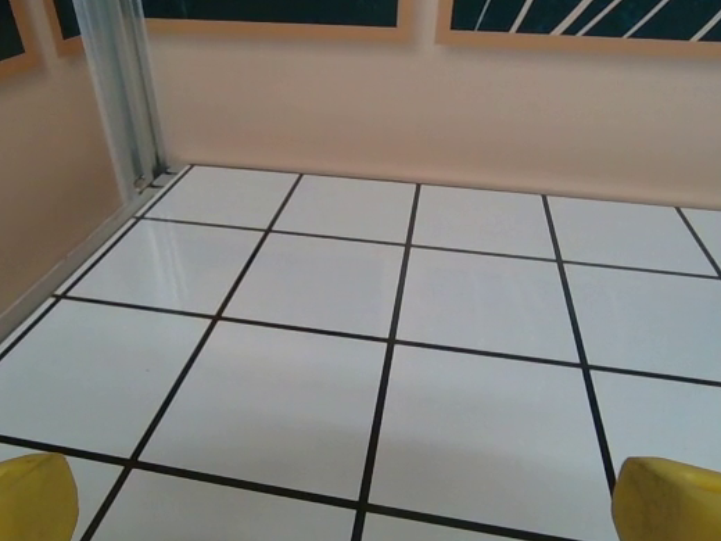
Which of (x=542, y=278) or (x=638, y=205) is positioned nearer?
(x=542, y=278)

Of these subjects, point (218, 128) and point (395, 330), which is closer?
point (395, 330)

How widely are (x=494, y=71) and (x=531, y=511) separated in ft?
1.123

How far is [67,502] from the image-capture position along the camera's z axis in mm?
89

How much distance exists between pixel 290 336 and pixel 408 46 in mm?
270

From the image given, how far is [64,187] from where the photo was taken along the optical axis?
41.7 cm

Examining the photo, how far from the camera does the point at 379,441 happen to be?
24.1 centimetres

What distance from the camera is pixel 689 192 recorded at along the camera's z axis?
0.467 meters

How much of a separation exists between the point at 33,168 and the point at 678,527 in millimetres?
432

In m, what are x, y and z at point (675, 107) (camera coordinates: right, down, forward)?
(0.244, -0.126, 0.436)

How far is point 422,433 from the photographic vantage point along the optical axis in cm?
24.6

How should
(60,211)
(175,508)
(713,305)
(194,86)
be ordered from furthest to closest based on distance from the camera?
(194,86) > (60,211) > (713,305) > (175,508)

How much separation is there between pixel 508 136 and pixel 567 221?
0.319ft

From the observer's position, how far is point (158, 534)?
0.201 m

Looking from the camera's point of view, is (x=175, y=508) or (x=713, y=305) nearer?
(x=175, y=508)

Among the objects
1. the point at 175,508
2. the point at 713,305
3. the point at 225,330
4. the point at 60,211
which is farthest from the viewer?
the point at 60,211

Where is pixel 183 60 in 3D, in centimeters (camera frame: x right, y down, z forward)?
(-15.5, -18.3, 47.5)

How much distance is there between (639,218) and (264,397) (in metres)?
0.316

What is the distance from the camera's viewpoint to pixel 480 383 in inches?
10.74

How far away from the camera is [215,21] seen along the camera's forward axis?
1.495ft

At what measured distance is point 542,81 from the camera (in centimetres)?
44.1

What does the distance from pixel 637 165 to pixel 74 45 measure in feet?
1.530

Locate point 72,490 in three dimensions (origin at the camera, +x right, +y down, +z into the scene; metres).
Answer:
(-0.050, 0.038, 0.091)
